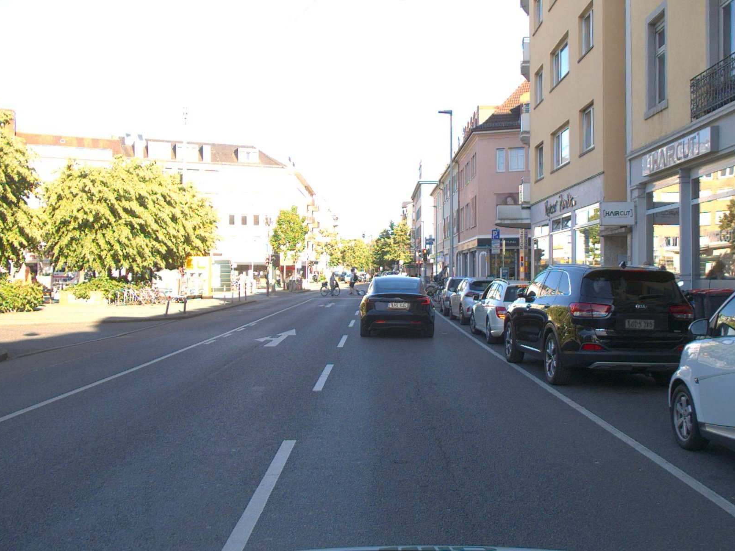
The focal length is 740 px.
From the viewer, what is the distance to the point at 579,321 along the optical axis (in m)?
9.78

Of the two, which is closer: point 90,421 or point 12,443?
point 12,443

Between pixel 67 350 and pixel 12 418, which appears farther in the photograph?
pixel 67 350

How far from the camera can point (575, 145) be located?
26275 mm

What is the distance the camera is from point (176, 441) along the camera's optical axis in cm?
695

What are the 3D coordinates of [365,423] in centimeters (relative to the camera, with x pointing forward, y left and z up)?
(771, 2, -146)

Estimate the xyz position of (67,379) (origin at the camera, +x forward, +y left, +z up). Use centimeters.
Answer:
(1150, 455, -150)

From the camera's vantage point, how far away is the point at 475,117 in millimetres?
58261

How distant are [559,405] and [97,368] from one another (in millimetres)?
8146

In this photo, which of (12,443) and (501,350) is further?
(501,350)

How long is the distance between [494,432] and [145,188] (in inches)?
1306

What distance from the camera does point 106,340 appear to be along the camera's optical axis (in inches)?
803

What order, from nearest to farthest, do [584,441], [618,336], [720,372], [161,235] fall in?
[720,372] < [584,441] < [618,336] < [161,235]

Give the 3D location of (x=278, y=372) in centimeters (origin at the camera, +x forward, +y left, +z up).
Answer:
(1178, 141, -146)

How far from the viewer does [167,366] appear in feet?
41.8

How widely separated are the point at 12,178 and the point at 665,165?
74.0 feet

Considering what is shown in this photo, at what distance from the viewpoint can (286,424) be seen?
25.0 feet

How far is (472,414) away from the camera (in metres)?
8.18

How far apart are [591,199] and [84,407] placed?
19.1m

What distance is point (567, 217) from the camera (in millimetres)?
29005

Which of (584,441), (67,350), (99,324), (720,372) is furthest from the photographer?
(99,324)

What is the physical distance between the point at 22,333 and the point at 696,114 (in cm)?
1853

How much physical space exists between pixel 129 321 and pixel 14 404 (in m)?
17.1
